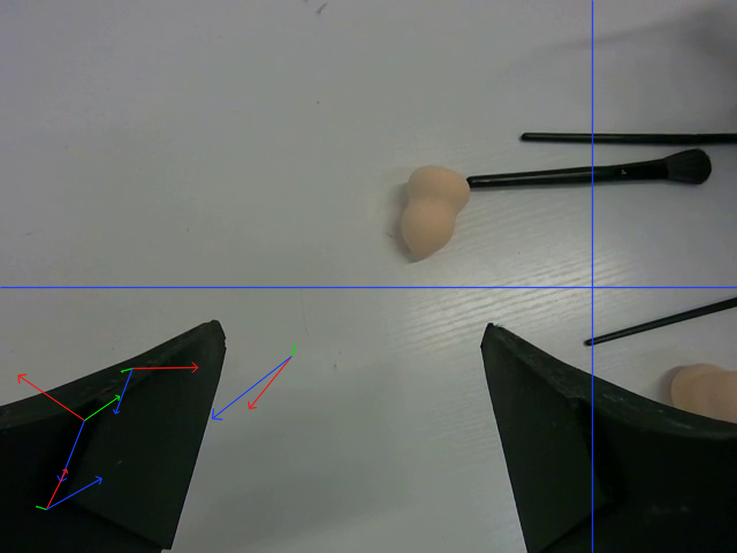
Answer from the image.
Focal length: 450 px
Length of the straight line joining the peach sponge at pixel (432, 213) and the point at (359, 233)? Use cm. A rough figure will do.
About 5 centimeters.
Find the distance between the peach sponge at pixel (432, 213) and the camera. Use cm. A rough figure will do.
About 27 centimeters.
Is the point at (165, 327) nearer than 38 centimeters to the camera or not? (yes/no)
Yes.
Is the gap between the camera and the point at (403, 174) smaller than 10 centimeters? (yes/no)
No.
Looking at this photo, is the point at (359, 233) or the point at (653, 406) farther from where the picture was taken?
The point at (359, 233).
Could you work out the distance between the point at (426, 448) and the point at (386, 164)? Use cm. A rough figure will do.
About 19 centimeters.
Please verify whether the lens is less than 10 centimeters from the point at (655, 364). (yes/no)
No.
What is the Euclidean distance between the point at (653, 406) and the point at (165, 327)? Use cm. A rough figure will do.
About 28 centimeters.
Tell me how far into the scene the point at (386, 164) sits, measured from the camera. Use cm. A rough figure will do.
About 31 centimeters.
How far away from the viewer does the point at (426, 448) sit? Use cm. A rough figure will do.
About 28 centimeters.
